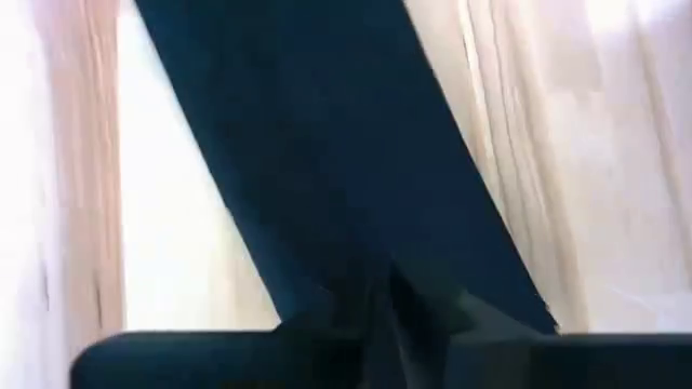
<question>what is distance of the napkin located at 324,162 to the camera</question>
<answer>About 17.7 centimetres.</answer>
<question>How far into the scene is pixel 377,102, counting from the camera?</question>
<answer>About 18.6 centimetres.</answer>
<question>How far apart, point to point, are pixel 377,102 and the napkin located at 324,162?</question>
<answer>About 4.4 centimetres.</answer>
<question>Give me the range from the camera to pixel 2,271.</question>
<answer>About 14.3 centimetres.</answer>
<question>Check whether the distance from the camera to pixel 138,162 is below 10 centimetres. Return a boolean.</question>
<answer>False</answer>
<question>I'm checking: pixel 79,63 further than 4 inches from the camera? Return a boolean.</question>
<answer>True</answer>
